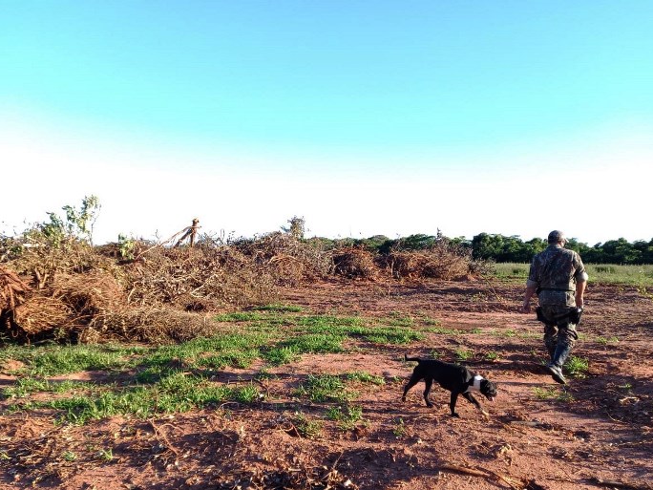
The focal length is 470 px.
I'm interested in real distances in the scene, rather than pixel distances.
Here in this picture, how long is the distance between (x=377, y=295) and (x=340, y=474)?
11006 millimetres

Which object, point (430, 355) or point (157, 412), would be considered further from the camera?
point (430, 355)

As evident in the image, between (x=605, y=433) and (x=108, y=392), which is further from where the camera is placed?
(x=108, y=392)

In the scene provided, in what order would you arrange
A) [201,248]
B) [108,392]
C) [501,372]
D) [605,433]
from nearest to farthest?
[605,433] < [108,392] < [501,372] < [201,248]

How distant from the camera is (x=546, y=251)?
5.88 metres

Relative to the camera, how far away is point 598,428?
13.9ft

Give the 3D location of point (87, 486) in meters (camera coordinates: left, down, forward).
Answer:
(1.68, 1.69, 3.24)

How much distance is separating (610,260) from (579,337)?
21.5 m

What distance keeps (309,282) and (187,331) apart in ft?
32.5

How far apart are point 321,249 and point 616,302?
10.7 m

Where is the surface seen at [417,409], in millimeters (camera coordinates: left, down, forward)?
(-889, 1605, 4569)

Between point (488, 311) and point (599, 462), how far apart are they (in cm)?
788

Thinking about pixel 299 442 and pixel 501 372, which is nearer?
pixel 299 442

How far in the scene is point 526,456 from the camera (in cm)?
364

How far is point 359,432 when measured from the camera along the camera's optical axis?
399 cm

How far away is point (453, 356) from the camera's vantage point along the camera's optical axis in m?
6.60

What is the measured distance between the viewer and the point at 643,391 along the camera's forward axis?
204 inches

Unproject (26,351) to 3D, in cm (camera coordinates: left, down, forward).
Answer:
(431, 152, 662)

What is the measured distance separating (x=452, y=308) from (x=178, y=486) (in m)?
9.55

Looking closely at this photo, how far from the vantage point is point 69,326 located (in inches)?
289

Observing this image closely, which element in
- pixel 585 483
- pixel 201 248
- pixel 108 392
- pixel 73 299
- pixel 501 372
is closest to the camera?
pixel 585 483

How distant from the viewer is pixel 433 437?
3.88 metres

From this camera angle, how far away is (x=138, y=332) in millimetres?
7597
